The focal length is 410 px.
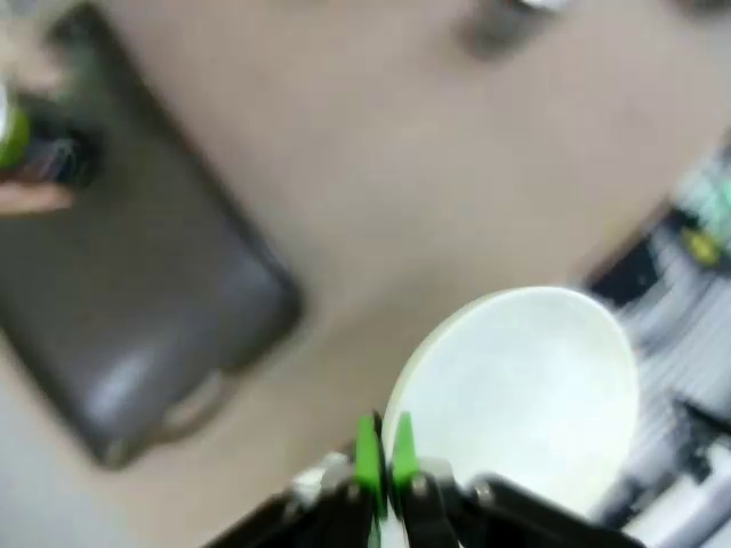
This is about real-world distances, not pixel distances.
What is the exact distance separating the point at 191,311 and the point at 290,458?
162 millimetres

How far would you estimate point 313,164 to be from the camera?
1.016ft

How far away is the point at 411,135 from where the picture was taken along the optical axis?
31.5 cm

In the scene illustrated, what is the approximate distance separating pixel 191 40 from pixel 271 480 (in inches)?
15.48

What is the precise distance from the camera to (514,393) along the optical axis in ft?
0.499

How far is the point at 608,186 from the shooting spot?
0.347 metres

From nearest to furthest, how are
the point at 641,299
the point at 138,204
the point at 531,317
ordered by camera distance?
the point at 531,317 → the point at 138,204 → the point at 641,299

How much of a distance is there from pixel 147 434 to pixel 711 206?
2.226 feet

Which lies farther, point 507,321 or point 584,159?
point 584,159

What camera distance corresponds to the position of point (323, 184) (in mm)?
313

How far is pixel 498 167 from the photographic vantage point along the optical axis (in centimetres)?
32.9

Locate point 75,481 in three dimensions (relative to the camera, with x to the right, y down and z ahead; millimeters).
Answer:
(-293, 207, 327)

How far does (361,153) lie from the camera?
1.026 ft

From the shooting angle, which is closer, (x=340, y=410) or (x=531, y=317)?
(x=531, y=317)

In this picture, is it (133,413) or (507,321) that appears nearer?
(507,321)

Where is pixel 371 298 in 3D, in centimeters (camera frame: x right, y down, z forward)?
(1.3, 1.3, 33.6)

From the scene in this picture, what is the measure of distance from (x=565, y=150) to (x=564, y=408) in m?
0.273

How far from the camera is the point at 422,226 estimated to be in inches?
12.99

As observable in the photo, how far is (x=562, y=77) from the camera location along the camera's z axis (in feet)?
1.049

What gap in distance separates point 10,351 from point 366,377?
13.41 inches

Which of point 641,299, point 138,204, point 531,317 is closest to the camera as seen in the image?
point 531,317

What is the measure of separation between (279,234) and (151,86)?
16.5 cm

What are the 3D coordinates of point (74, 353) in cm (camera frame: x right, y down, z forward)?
(-24.2, 6.1, 29.6)
